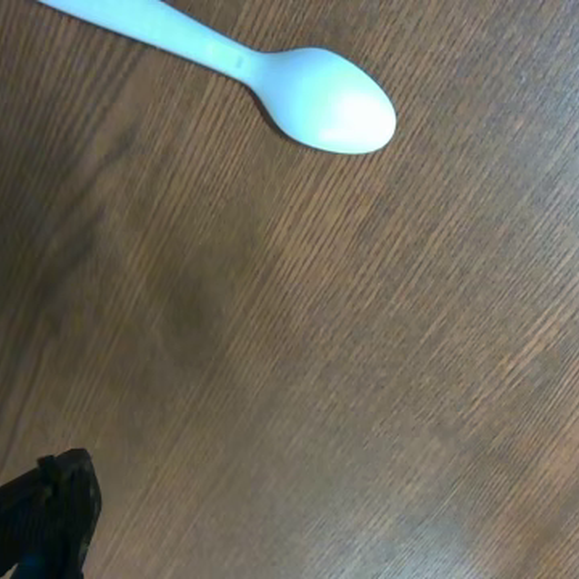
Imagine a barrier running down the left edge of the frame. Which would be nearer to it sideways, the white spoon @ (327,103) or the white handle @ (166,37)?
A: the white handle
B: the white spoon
A

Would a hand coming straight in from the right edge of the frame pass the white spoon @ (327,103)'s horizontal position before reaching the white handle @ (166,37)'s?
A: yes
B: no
A

